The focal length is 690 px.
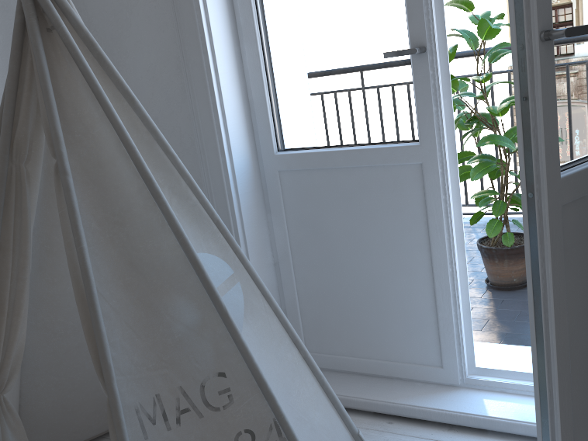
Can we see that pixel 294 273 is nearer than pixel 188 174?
No

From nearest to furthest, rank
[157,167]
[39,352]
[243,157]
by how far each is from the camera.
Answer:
[157,167]
[39,352]
[243,157]

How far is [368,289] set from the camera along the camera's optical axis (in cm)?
221

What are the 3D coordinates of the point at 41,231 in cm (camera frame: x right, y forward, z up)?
(-66, 178, -3)

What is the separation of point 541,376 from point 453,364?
733 mm

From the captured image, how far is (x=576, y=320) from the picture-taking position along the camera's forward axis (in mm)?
1394

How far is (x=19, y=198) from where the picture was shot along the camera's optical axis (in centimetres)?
149

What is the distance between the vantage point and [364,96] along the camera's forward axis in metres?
2.05

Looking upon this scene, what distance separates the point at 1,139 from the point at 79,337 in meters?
0.73

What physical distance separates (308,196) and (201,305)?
82 centimetres

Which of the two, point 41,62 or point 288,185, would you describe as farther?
point 288,185

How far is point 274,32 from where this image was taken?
2149 mm

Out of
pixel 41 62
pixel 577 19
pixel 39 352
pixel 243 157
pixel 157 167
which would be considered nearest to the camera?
pixel 577 19

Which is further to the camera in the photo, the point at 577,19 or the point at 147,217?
the point at 147,217

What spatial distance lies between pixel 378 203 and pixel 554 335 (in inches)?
33.8

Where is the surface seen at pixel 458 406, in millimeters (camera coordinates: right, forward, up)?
(487, 2023, -549)

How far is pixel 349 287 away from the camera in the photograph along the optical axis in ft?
7.38

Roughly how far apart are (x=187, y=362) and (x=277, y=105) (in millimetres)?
1015

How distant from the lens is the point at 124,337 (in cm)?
142

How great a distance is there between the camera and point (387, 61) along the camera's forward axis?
1988 millimetres

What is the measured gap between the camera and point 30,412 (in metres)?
2.05

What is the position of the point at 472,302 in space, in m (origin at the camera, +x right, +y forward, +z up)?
(0.75, 2.87, -0.34)

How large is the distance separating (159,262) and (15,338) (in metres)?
0.34
